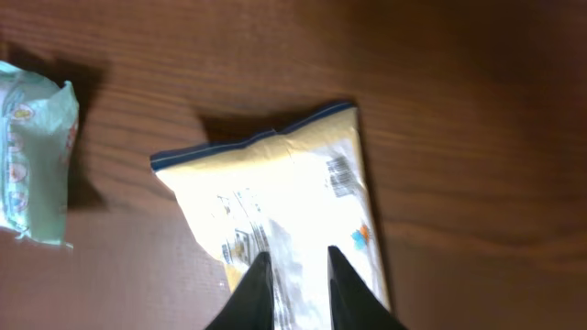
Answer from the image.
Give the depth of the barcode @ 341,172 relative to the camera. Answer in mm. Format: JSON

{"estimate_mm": 217}

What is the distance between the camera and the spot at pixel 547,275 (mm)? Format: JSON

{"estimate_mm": 239}

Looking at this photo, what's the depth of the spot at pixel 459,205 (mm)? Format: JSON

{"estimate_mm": 229}

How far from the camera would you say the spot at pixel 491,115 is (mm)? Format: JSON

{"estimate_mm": 217}

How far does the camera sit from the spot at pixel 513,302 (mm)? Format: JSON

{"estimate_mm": 243}

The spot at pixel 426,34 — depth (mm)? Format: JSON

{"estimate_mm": 208}

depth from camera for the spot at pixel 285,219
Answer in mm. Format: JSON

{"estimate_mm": 226}

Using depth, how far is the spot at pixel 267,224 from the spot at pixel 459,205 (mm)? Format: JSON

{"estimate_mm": 149}

